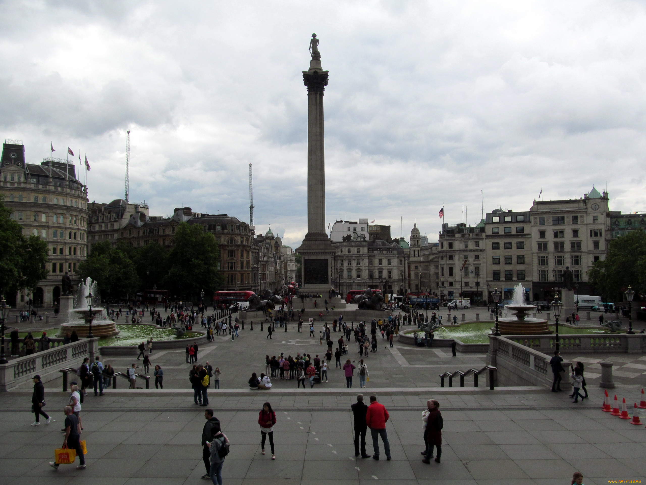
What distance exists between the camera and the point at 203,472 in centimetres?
945

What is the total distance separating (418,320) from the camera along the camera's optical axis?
43094 millimetres

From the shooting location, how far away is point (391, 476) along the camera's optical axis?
9125mm

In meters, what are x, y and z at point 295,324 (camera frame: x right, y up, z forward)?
(-2.94, -8.84, 47.22)

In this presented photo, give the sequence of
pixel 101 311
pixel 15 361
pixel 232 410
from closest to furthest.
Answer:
pixel 232 410
pixel 15 361
pixel 101 311

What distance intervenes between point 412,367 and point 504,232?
61992mm

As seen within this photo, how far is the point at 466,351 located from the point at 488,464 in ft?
64.3

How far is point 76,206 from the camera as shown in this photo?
76.9 m

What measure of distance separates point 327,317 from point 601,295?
39.8 meters

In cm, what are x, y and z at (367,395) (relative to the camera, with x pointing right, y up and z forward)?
(148, -513, 1459)

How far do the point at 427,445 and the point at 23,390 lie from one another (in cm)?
1447

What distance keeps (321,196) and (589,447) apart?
5111 cm

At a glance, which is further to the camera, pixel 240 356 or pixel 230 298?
pixel 230 298

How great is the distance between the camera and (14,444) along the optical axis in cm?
1096

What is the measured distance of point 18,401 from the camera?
14492 millimetres

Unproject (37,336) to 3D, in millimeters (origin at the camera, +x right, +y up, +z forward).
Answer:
(-21838, -7170, 33344)

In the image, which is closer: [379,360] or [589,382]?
[589,382]

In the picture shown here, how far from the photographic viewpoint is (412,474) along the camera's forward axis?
30.3 feet

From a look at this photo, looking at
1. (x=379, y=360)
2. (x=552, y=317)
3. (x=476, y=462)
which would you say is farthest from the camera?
(x=552, y=317)

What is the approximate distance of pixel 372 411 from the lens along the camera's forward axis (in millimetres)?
9672

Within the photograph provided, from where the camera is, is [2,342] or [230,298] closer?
[2,342]

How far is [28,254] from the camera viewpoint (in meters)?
52.5

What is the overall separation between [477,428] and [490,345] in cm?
1007
